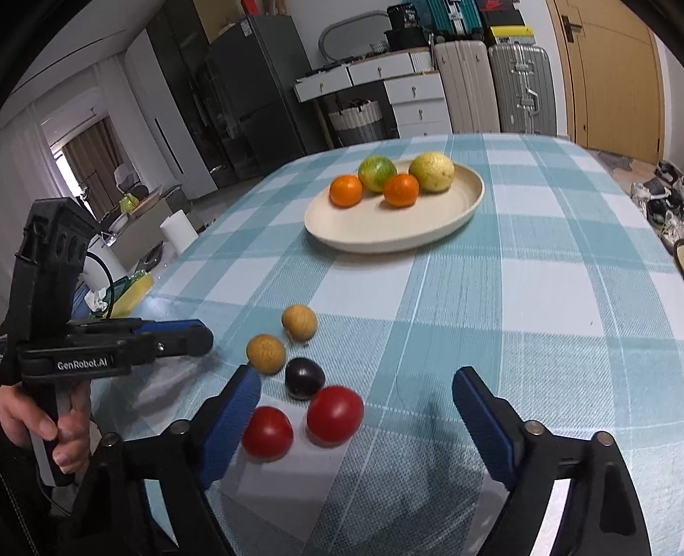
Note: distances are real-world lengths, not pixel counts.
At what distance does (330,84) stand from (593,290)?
6.641ft

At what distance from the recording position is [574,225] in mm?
202

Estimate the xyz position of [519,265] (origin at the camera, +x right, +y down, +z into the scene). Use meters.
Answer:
(0.144, -0.013, 0.194)

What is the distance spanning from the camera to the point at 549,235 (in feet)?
0.67

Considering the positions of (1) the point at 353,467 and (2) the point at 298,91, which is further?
(2) the point at 298,91

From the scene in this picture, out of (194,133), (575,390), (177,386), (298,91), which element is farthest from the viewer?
(194,133)

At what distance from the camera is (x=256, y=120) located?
6.541 ft

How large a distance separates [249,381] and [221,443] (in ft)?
0.11

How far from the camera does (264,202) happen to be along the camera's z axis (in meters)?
0.47

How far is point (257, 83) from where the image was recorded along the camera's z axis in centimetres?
171.1

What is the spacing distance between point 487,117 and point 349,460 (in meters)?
2.00

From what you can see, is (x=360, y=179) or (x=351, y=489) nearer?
(x=351, y=489)

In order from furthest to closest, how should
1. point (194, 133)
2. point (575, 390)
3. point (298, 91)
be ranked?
point (194, 133) → point (298, 91) → point (575, 390)

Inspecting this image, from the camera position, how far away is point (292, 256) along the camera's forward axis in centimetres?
29.8

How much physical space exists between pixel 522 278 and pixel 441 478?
0.514 ft

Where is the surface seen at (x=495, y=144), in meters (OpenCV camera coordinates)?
(0.268, -0.244, 0.402)

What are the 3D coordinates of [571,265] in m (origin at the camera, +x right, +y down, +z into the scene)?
(0.187, -0.014, 0.171)

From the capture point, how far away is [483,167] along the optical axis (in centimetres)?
34.4

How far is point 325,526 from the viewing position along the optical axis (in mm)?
102

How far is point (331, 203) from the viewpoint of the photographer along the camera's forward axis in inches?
13.95

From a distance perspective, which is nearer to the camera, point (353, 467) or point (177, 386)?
point (353, 467)

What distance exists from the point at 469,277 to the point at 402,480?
0.15m

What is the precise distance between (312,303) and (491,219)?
0.639 feet
